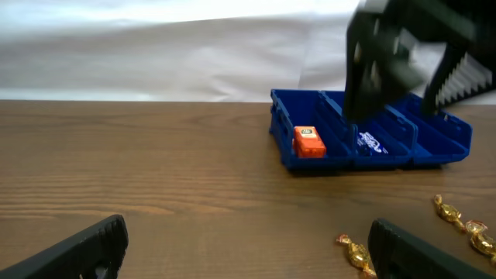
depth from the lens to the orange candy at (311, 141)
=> The orange candy at (311, 141) sits about 39.9 cm away.
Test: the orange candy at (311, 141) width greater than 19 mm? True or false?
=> true
